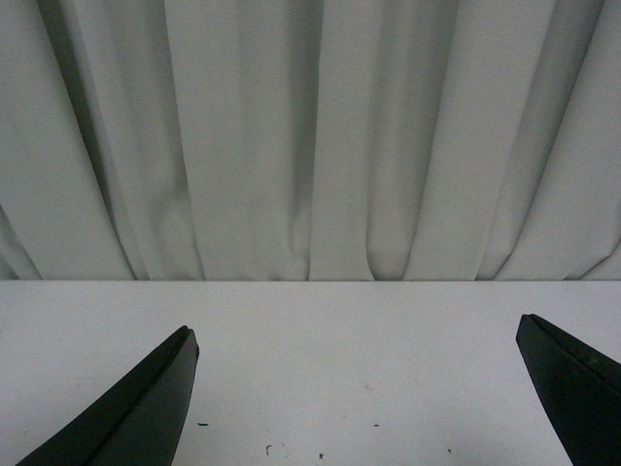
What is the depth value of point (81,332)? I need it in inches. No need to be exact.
18 in

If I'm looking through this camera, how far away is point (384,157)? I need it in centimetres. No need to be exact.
44 cm

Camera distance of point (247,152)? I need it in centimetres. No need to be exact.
42 cm

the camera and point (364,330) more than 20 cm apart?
yes

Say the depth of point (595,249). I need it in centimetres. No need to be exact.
50 cm

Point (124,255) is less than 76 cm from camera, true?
yes

